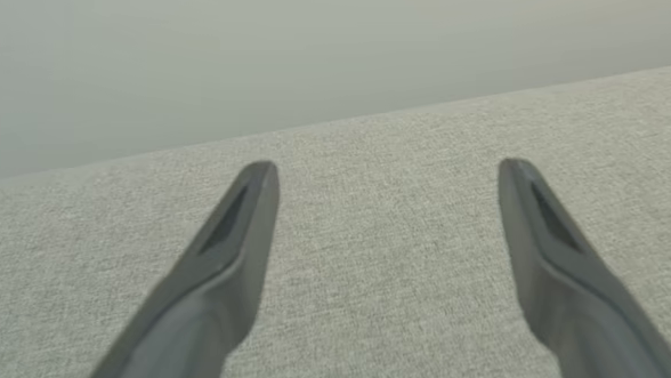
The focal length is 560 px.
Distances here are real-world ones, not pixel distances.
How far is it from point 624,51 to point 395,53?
264mm

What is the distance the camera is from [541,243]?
0.082 meters

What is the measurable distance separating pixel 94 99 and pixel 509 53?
43.0 centimetres

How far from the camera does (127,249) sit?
25.9 cm

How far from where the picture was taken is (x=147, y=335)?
0.232 ft

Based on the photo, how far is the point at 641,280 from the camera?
208mm

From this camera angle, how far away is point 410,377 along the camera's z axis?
188mm

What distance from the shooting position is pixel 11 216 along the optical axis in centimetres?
29.9

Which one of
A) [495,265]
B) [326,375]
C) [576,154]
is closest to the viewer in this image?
[326,375]

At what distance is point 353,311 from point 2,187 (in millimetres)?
242

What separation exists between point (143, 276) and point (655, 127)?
10.90 inches

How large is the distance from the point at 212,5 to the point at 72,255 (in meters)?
0.322

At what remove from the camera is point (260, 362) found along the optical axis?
0.200 m

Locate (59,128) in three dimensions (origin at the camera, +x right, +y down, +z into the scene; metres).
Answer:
(-0.280, -0.062, 0.574)

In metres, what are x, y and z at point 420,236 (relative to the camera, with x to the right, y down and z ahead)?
(0.037, 0.021, 0.242)

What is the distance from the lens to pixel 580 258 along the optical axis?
7.9 centimetres

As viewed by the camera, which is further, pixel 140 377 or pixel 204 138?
pixel 204 138

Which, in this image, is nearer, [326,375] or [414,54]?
[326,375]

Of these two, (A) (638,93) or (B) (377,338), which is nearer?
(B) (377,338)

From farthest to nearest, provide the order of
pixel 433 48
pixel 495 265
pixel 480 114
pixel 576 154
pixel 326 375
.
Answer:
1. pixel 433 48
2. pixel 480 114
3. pixel 576 154
4. pixel 495 265
5. pixel 326 375

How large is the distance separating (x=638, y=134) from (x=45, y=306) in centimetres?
30.1

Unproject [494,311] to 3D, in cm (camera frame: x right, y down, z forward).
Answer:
(5.9, 4.5, 20.5)

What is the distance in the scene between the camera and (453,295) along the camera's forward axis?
0.213 meters
